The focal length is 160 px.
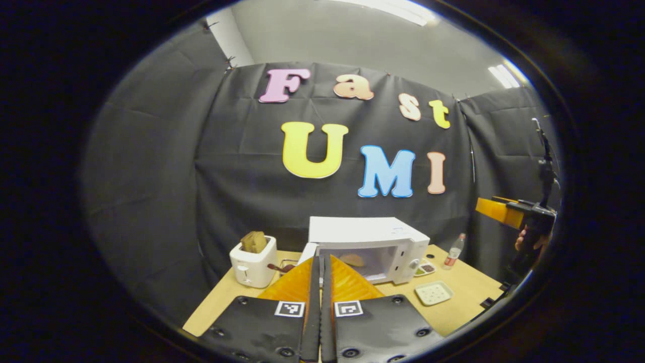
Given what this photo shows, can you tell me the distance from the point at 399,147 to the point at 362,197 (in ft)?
1.390

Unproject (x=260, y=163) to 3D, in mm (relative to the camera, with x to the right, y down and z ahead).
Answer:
(-312, -122, 764)

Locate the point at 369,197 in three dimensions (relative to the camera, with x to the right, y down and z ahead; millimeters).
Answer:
(262, 86, 872)

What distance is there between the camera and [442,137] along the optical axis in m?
0.927

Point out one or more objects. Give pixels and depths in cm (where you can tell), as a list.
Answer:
- white microwave [370,234]: 52.1 cm
- bottle [455,250]
- white toaster [253,264]: 42.9 cm
- wooden table [468,292]

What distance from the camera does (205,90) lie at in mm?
579

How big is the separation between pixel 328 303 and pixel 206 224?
3.136 feet

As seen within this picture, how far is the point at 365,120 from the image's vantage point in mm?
862

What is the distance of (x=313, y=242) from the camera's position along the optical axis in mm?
447

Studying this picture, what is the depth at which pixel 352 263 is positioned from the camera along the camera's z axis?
0.616 meters

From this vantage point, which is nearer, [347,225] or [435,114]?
[347,225]

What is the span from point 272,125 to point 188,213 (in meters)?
0.711

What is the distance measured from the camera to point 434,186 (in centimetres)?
90.4

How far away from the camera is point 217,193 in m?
0.729

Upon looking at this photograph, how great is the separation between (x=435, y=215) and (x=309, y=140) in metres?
0.993

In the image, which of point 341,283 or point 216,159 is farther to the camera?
point 216,159

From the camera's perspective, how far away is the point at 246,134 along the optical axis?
2.461 ft

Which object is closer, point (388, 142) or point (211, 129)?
point (211, 129)
